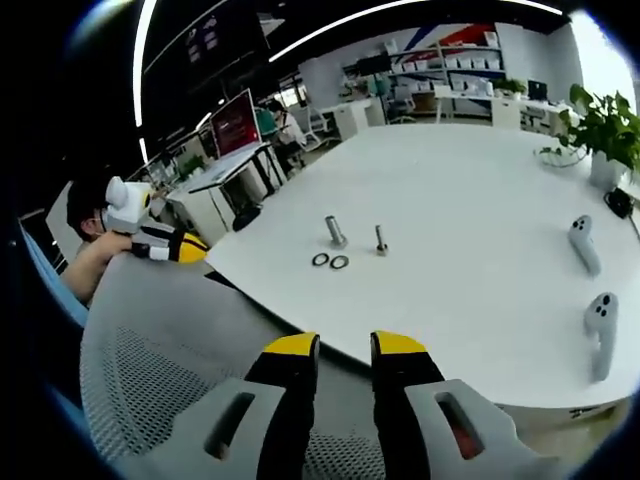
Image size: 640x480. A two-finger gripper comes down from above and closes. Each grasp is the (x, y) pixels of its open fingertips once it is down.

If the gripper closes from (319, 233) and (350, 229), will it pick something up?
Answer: Yes

